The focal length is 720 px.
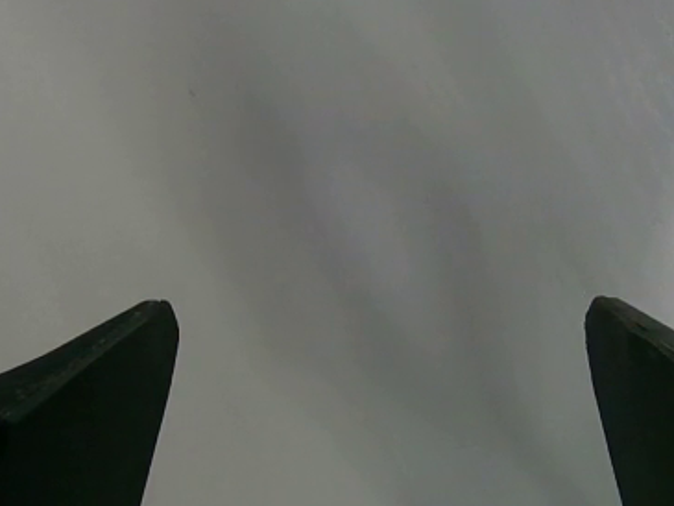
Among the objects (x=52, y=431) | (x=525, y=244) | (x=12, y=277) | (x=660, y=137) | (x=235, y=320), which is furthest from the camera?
(x=12, y=277)

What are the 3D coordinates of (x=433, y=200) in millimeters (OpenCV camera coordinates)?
(28, -15, 209)

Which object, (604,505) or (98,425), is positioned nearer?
(98,425)

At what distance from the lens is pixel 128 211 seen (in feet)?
0.800

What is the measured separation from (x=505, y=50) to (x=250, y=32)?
7.4cm

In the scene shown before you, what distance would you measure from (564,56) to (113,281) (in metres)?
0.166

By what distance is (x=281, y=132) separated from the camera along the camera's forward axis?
0.218m

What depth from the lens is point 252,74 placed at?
0.705ft

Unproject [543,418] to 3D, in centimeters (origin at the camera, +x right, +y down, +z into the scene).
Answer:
(6.3, 5.1, 22.0)

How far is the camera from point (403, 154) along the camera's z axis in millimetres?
208

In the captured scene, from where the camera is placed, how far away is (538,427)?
22.1 cm

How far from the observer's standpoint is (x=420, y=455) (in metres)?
0.238

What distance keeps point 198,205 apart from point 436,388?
9.6cm

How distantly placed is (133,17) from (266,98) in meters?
0.049

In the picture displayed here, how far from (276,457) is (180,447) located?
0.038 metres

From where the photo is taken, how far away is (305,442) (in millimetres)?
250

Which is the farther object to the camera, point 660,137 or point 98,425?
point 660,137

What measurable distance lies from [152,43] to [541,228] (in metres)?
0.130

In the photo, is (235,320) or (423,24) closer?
(423,24)

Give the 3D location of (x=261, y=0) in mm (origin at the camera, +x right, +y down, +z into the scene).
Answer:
(-22, -73, 207)

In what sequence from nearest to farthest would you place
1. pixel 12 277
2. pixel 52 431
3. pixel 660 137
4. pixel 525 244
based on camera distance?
pixel 52 431, pixel 660 137, pixel 525 244, pixel 12 277

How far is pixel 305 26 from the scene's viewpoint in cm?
20.5

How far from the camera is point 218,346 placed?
0.249m
